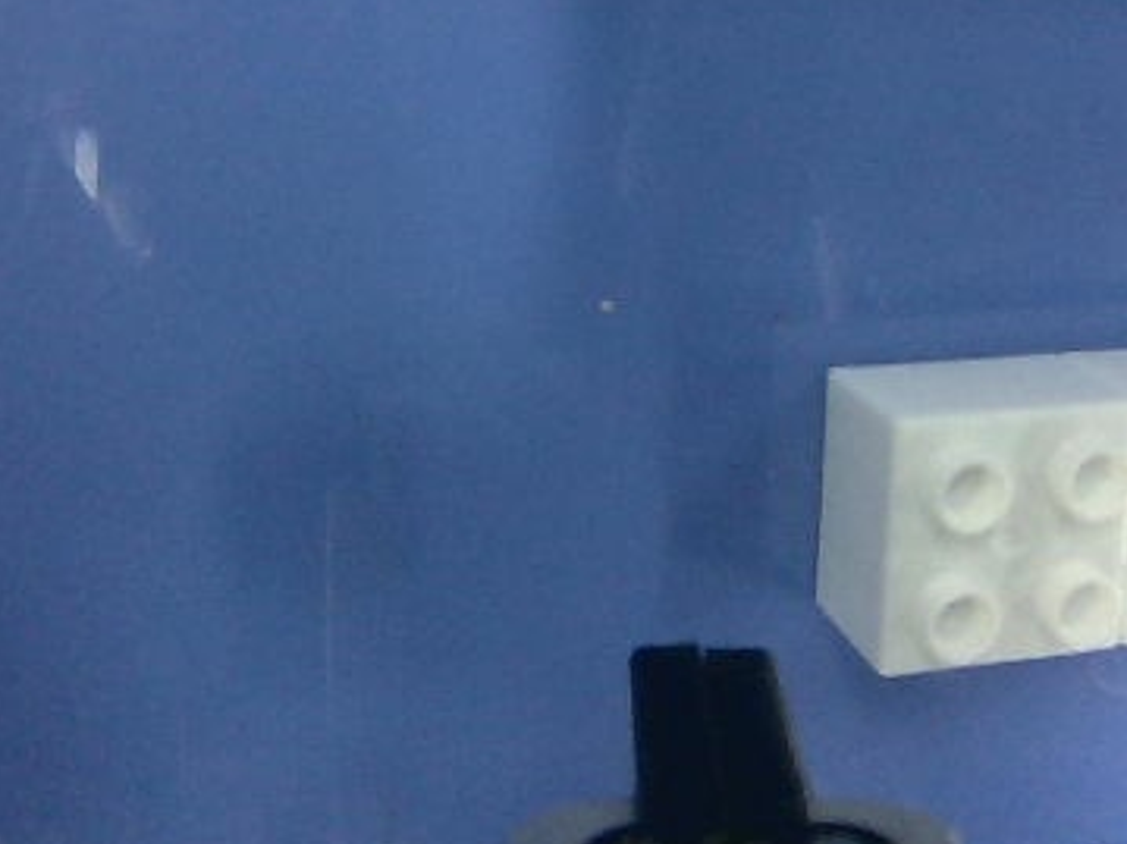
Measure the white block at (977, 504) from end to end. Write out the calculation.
Real size ≈ 3.6 cm
Edges: (977, 362), (977, 663)
Apparent size = 663 − 362 = 301 px
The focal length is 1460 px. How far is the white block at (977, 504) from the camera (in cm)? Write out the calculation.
Distance from the camera = focal length × real size / apparent size = 1460 × 3.6 / 301 = 17.5 cm
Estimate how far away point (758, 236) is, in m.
0.17
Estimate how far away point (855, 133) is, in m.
0.17
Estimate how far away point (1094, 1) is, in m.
0.18
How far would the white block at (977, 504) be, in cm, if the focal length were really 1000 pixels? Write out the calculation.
Distance from the camera = focal length × real size / apparent size = 1000 × 3.6 / 301 = 12.0 cm
